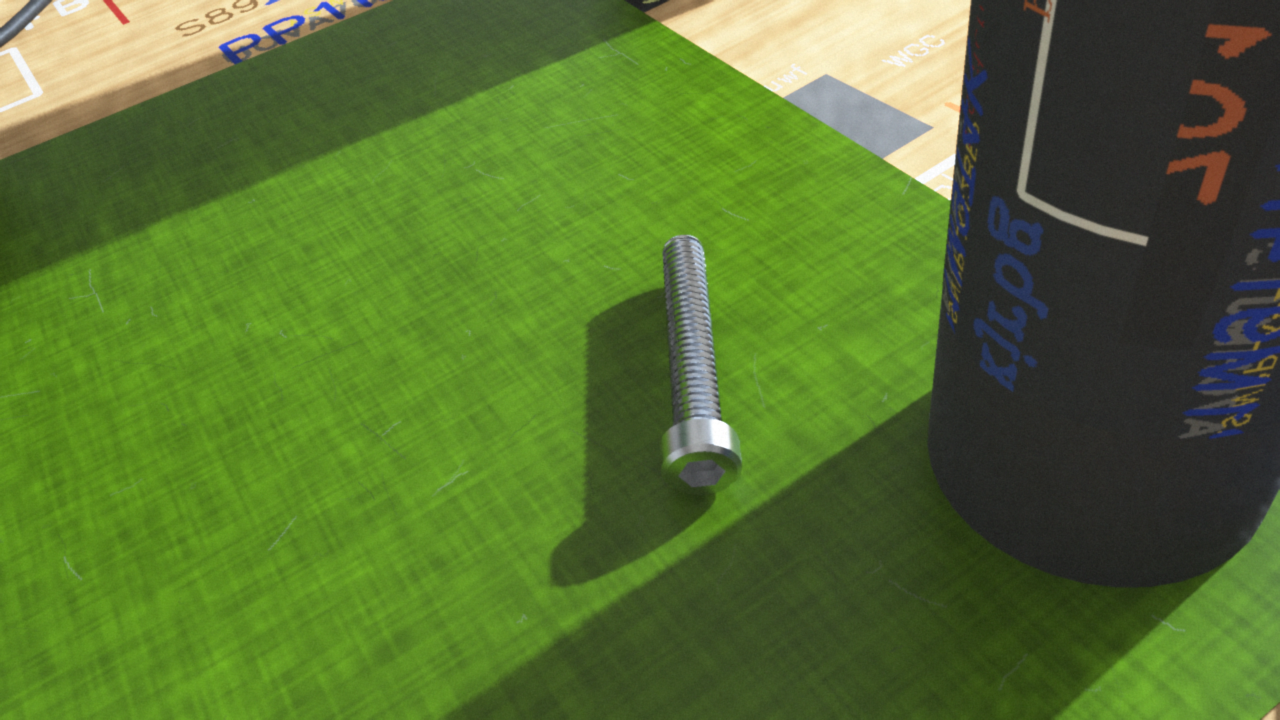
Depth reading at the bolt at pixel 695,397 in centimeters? Somewhere near 19.9 cm.
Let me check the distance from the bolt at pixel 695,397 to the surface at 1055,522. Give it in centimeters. Around 6.9 cm, point to point.
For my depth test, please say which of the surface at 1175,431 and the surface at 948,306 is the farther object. That would be the surface at 948,306.
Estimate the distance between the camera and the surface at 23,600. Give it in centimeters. Estimated at 20.2 cm.
